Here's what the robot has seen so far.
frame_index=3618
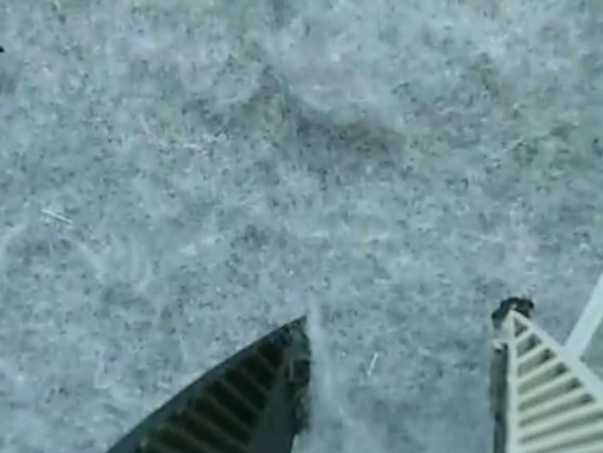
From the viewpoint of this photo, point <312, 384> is 13.2 centimetres away.
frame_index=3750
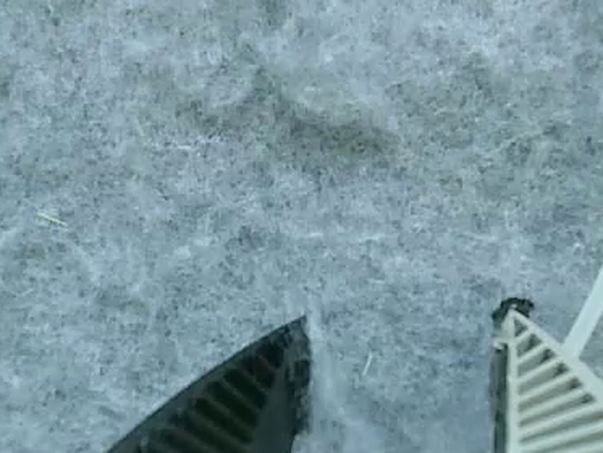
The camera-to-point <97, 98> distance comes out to 14.3 centimetres.
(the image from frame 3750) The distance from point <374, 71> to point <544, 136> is 3.3 centimetres.
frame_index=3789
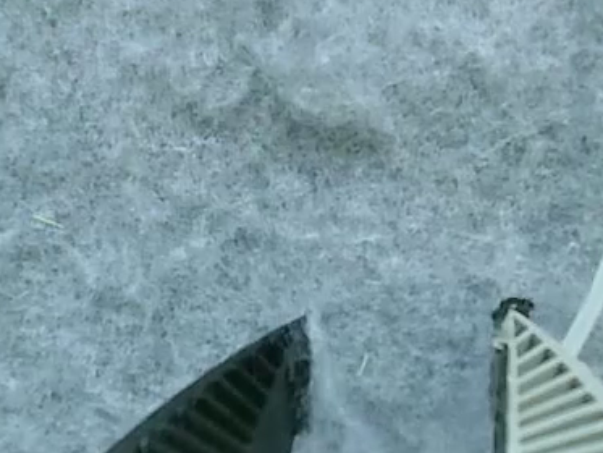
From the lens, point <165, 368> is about 13.7 centimetres away.
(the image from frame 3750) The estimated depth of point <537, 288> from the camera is 12.6 centimetres.
